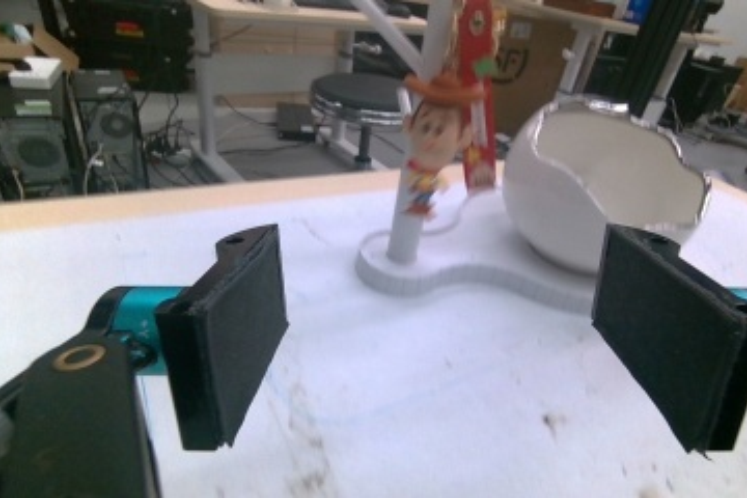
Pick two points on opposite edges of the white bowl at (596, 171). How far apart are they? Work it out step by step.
Actual span ≈ 12.2 cm
Edge pixels: (516, 142), (683, 238)
Span in pixels = sqrt((683 - 516)^2 + (238 - 142)^2) = 193 px
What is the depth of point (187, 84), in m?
2.343
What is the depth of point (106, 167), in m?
1.362
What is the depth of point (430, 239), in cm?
32.9
